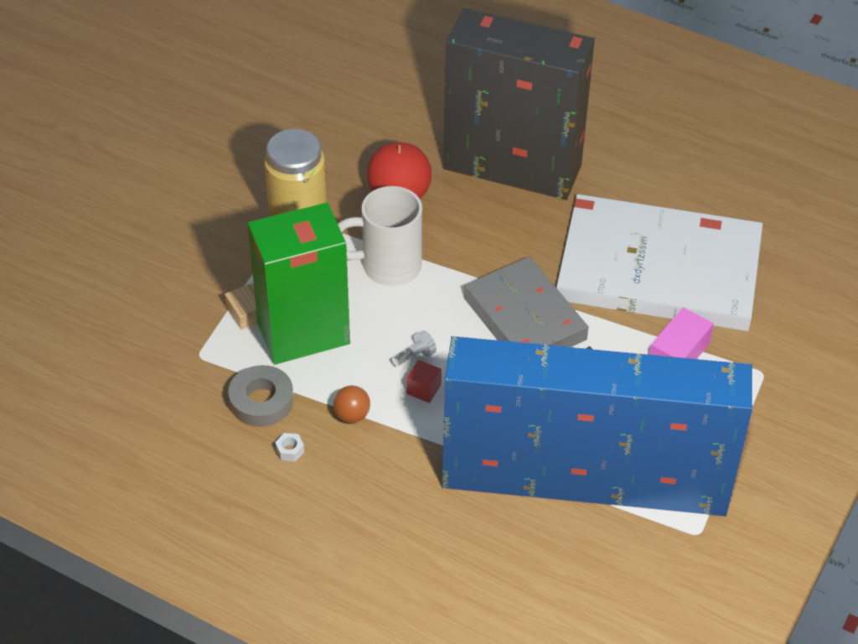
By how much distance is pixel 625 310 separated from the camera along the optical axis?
196.8 centimetres

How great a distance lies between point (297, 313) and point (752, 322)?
50.8 cm

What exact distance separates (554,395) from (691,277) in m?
0.369

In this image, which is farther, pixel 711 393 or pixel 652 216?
pixel 652 216

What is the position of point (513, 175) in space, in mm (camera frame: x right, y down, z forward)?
(99, -173, 2078)

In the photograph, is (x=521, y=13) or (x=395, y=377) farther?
(x=521, y=13)

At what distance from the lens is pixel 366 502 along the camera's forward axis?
5.900ft

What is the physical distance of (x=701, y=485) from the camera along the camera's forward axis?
1.754 m

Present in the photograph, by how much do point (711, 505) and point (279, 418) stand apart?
0.459 m

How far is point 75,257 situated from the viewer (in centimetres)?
201.5

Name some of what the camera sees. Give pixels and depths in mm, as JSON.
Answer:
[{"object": "block", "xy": [242, 306], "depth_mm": 1938}]

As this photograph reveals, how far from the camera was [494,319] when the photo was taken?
6.319 ft

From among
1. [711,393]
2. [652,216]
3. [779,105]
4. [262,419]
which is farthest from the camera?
[779,105]

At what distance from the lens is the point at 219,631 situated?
1389 mm

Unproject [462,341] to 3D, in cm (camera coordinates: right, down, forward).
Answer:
(3.2, 1.9, 170.3)

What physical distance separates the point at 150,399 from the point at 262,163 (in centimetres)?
37.3

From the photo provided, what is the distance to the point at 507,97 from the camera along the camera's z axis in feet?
6.528

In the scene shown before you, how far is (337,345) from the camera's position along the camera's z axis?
6.318 feet
